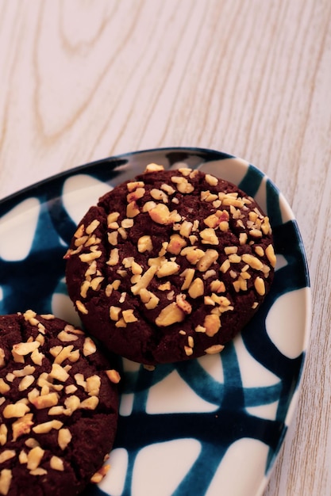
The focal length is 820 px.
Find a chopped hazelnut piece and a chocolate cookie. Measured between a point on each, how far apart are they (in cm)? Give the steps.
Chopped hazelnut piece: at (47, 426), depth ~ 27.7 cm
Chocolate cookie: at (170, 265), depth ~ 29.5 cm
Difference in the image plane ~ 6.8 cm
Depth difference = 29.5 - 27.7 = 1.8 cm
Straight-line distance = sqrt(difference in the image plane**2 + depth difference**2) = sqrt(6.8**2 + 1.8**2) = 7.0 cm
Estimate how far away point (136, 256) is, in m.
0.302
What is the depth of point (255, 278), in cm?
29.5
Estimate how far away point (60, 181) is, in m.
0.342
